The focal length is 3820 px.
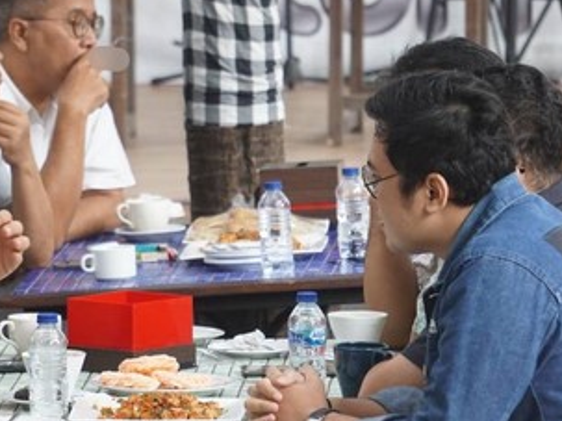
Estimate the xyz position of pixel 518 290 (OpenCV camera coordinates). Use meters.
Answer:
(0.37, 0.13, 6.02)

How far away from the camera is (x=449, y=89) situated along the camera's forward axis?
6332mm

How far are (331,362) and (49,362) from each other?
3.15ft

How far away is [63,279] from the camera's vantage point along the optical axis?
956 centimetres

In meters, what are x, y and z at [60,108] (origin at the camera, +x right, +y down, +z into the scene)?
(-0.62, -0.29, 10.73)

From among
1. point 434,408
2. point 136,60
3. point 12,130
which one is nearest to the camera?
point 434,408

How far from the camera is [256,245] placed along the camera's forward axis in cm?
979

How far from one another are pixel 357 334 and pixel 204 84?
5294 millimetres

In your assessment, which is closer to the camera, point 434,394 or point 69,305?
point 434,394

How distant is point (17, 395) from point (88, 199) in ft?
12.1

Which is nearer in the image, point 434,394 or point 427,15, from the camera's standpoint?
point 434,394

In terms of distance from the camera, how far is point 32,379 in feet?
22.6

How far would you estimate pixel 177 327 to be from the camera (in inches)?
304

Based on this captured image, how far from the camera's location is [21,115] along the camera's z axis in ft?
32.6

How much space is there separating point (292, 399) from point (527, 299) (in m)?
0.51

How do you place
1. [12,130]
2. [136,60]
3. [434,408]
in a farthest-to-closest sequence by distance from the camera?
[136,60]
[12,130]
[434,408]

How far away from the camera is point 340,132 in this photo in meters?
19.1

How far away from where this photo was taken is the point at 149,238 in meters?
10.6

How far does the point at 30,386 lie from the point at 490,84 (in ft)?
3.30

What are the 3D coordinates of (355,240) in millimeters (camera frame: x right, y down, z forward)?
(194, 78, 10032)

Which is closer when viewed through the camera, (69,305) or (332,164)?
(69,305)

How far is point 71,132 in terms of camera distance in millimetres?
10613

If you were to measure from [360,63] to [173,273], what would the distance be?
1076 cm
